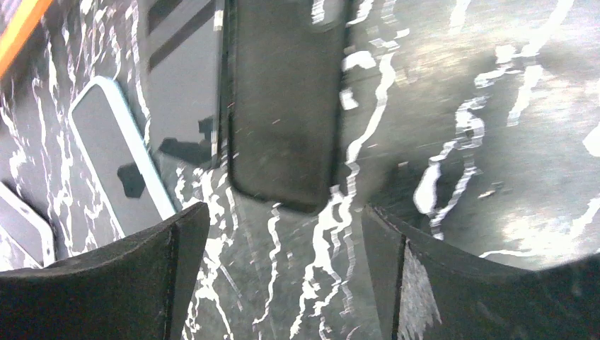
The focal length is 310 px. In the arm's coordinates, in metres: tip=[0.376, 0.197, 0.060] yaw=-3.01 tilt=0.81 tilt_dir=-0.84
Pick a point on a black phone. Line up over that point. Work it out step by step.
Black phone: pixel (284, 46)
Going straight down, the gripper lands at: (323, 188)
Gap right in the image ≈ -0.023 m
Gap up in the image ≈ 0.082 m
Image right, in the arm's axes = (cos(yaw), sin(yaw)) = (cos(-3.01), sin(-3.01)) = (-0.991, -0.131)
Image up, in the arm's axes = (-sin(yaw), cos(yaw)) = (0.131, -0.991)
Move = gap right × image right + gap up × image up = -0.023 × (-0.991, -0.131) + 0.082 × (0.131, -0.991) = (0.034, -0.078) m
New position = tip + move = (0.376, 0.197) + (0.034, -0.078) = (0.410, 0.119) m
Distance to move = √(0.034² + (-0.078)²) = 0.085 m
Lined up before the move (within 0.02 m)? 0.085 ≥ 0.02, so no
